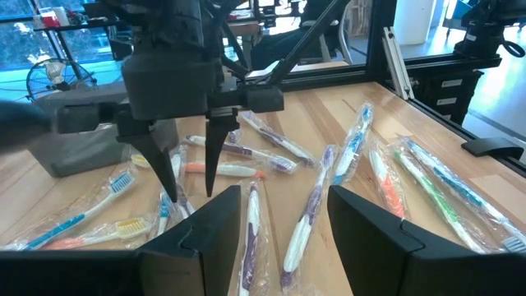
Question: To drag a cursor across this photo from the blue toothbrush @ (121, 184) to the green toothbrush @ (433, 191), which way would you move the mouse, left or right?
Answer: right

Question: A pointer held at the green toothbrush @ (433, 191) should indicate the blue toothbrush @ (121, 184). Which way in the image does it aim horizontally, left or right?
Answer: left

